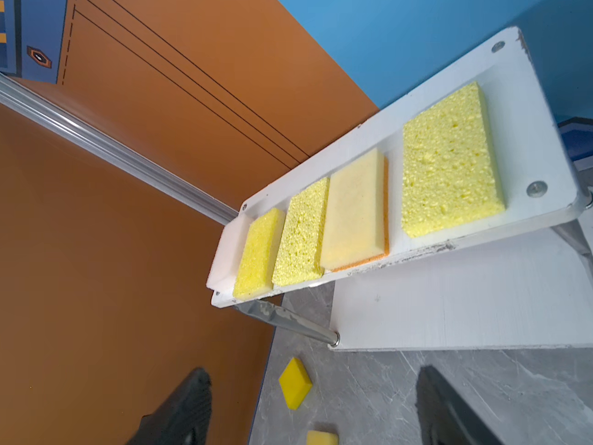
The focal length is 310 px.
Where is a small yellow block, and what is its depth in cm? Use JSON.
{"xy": [296, 385], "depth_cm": 73.5}
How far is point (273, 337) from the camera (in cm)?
99.8
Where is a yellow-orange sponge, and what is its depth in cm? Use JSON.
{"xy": [296, 266], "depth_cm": 35.3}
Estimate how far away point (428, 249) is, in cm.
25.5
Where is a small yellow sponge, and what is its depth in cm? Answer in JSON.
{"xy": [452, 194], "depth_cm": 23.8}
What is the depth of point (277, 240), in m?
0.430
